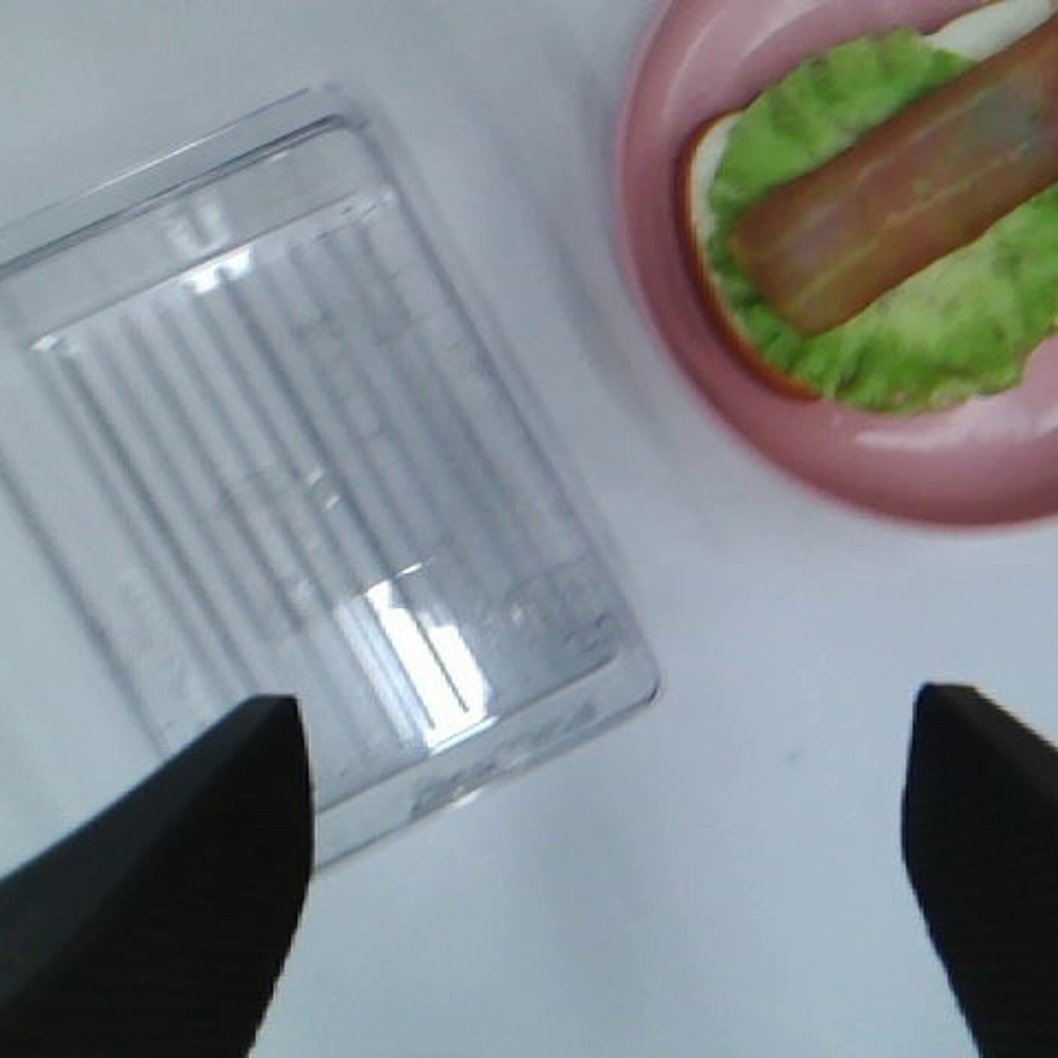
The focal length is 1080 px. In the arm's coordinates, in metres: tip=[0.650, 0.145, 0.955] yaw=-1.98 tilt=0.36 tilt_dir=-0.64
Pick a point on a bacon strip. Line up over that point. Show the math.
Bacon strip: pixel (964, 155)
Spot straight below the gripper: (525, 571)
Offset right in the image ≈ 0.126 m
Offset up in the image ≈ 0.129 m
Image right, in the arm's axes = (cos(yaw), sin(yaw)) = (cos(-1.98), sin(-1.98)) = (-0.398, -0.917)
Image up, in the arm's axes = (-sin(yaw), cos(yaw)) = (0.917, -0.398)
Move = offset right × image right + offset up × image up = 0.126 × (-0.398, -0.917) + 0.129 × (0.917, -0.398) = (0.068, -0.167) m
New position = tip + move = (0.650, 0.145) + (0.068, -0.167) = (0.718, -0.022) m
Length of the move = √(0.068² + (-0.167)²) = 0.180 m
Already lined up (within 0.02 m)? 0.180 ≥ 0.02, so no
